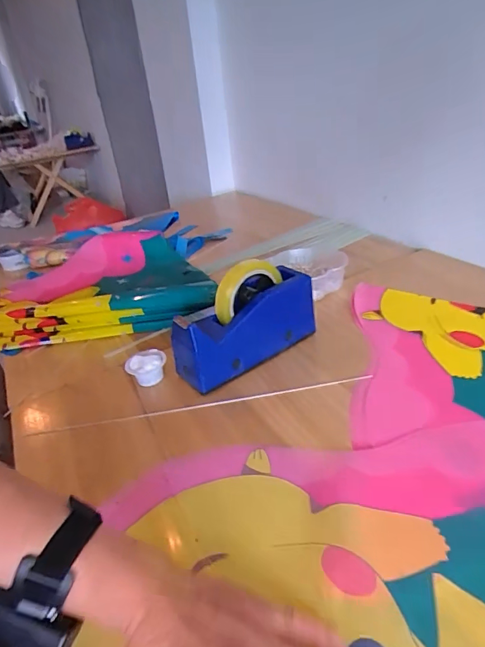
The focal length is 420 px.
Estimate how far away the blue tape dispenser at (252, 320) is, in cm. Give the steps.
Endpoints: (173, 356), (310, 278)
Real size ≈ 21.0 cm
Apparent size = √((310 - 173)² + (356 - 278)²) = 158 px
Depth = focal length × real size / apparent size = 420 × 21.0 / 158 = 55.8 cm
